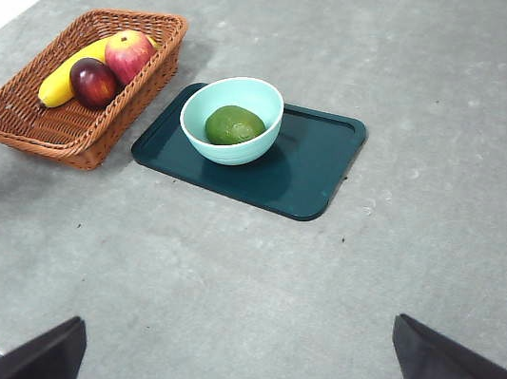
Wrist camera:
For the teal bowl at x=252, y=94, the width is 11.7 cm.
